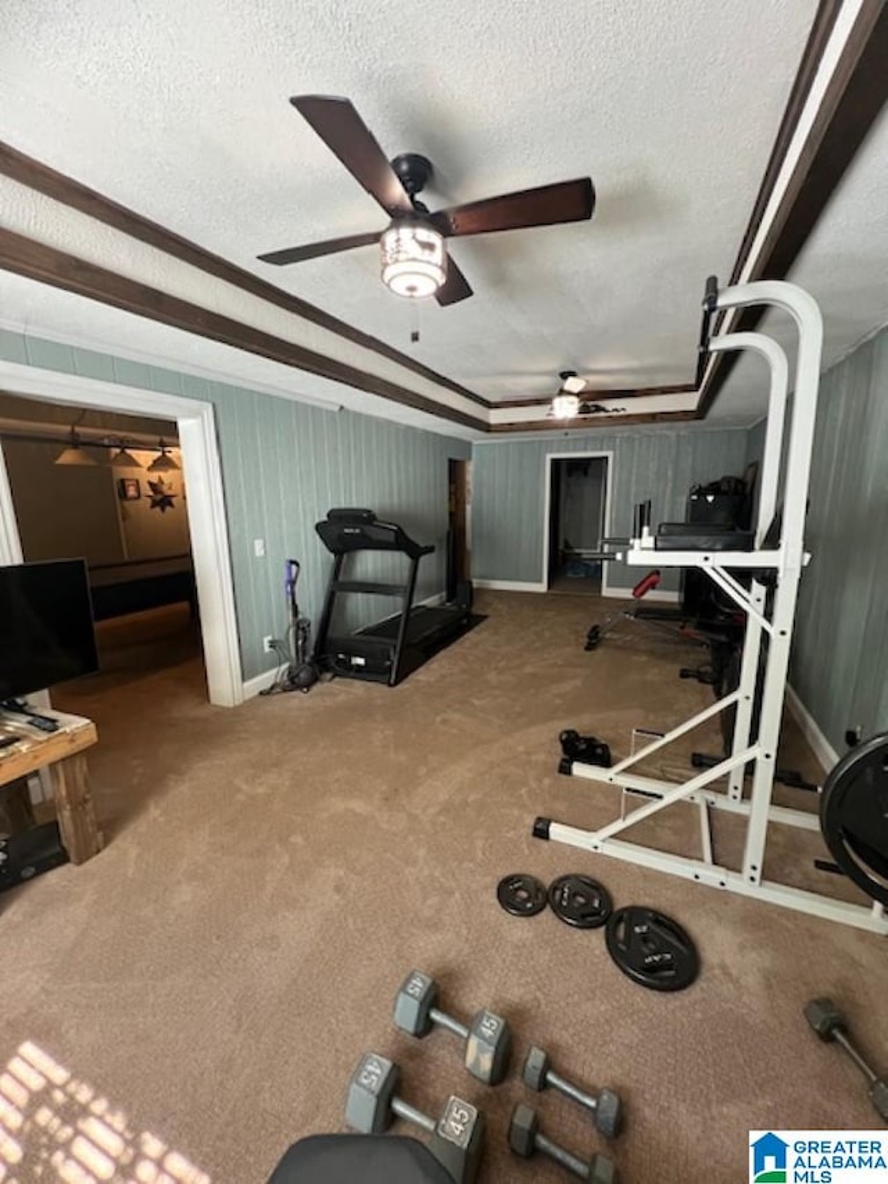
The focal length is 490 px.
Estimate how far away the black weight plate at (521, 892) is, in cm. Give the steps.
Endpoints: (495, 895), (547, 895)
Actual size ≈ 19.2 cm
Size in the image = 547 − 495 = 52 px
Depth = focal length × actual size ÷ size in the image = 490 × 19.2 ÷ 52 = 180.9 cm
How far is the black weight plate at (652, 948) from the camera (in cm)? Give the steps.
Endpoints: (606, 948), (698, 949)
Actual size ≈ 29.5 cm
Size in the image = √((698 − 606)² + (949 − 948)²) = 92 px
Depth = focal length × actual size ÷ size in the image = 490 × 29.5 ÷ 92 = 157.1 cm
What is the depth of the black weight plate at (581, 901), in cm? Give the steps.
Endpoints: (548, 901), (613, 901)
Actual size ≈ 23.6 cm
Size in the image = 613 − 548 = 65 px
Depth = focal length × actual size ÷ size in the image = 490 × 23.6 ÷ 65 = 177.9 cm
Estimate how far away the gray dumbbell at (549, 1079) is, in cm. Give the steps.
Endpoints: (524, 1059), (624, 1123)
Actual size ≈ 28.3 cm
Size in the image = √((624 − 524)² + (1123 − 1059)²) = 119 px
Depth = focal length × actual size ÷ size in the image = 490 × 28.3 ÷ 119 = 116.5 cm
